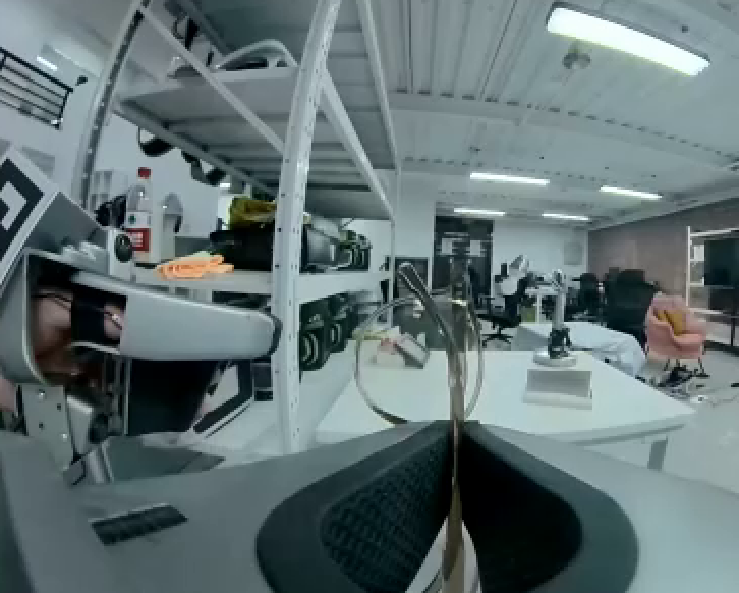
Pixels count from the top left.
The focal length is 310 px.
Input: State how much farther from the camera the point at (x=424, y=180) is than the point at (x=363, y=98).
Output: The difference in camera distance, the point at (x=424, y=180) minus the point at (x=363, y=98), is 3.35 metres.
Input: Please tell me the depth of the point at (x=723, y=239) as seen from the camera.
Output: Measured from the camera, the point at (x=723, y=239) is 2.37 metres away.
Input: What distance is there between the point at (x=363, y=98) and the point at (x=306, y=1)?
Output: The actual distance between the point at (x=363, y=98) and the point at (x=306, y=1) is close to 0.61 metres.
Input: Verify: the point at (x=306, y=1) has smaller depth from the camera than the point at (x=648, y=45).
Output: Yes
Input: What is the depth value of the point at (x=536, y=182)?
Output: Along the camera's viewing axis, the point at (x=536, y=182) is 3.81 metres out.
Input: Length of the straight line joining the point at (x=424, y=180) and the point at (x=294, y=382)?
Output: Taking depth into account, the point at (x=424, y=180) and the point at (x=294, y=382) are 4.67 metres apart.
